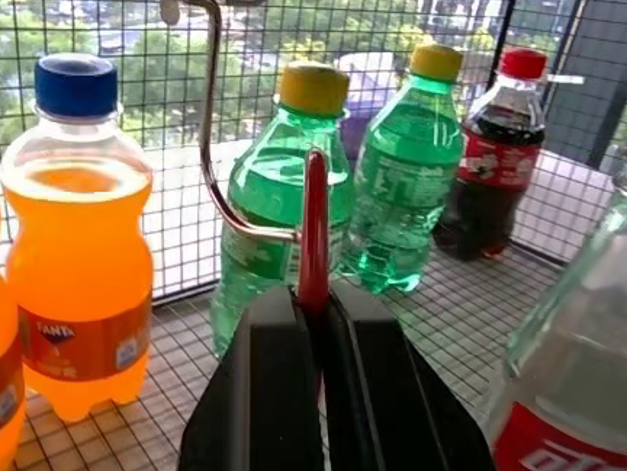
What's farther from the viewpoint: the opener near <315, 226> or the surface at <145, 406>? Answer: the surface at <145, 406>
Which of these is closer to the viewer: the surface at <534, 468> or the surface at <440, 61>? Answer: the surface at <534, 468>
Is the surface at <470, 317> more distant from the camera than 0.5m? Answer: no
Give me the depth of the surface at <29, 353>. Answer: ~0.236m
Next, the distance between the opener near <315, 226> and the surface at <145, 406>. Answer: ~0.224m
If you measured from the camera, would the surface at <77, 326> or the surface at <578, 317> be closer? Answer: the surface at <578, 317>
